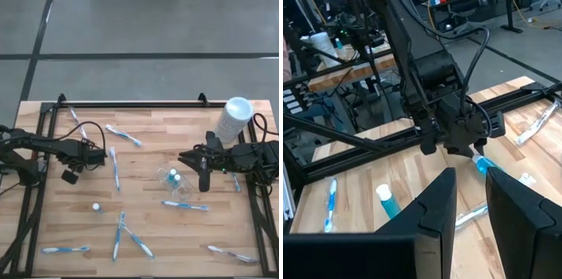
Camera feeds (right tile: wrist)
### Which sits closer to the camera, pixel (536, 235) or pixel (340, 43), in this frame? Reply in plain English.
In the depth comparison of pixel (536, 235) and pixel (340, 43), the closer one is pixel (536, 235).

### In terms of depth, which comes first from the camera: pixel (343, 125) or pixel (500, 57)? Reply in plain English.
Comparing pixel (343, 125) with pixel (500, 57), the nearer to the camera is pixel (343, 125).

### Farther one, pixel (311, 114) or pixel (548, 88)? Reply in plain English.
Checking pixel (311, 114) against pixel (548, 88), the farther from the camera turns out to be pixel (311, 114).

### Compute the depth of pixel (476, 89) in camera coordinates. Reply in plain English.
In this image, the depth of pixel (476, 89) is roughly 286 cm.

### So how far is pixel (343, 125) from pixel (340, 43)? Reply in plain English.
The real-world distance between pixel (343, 125) and pixel (340, 43) is approximately 58 cm.

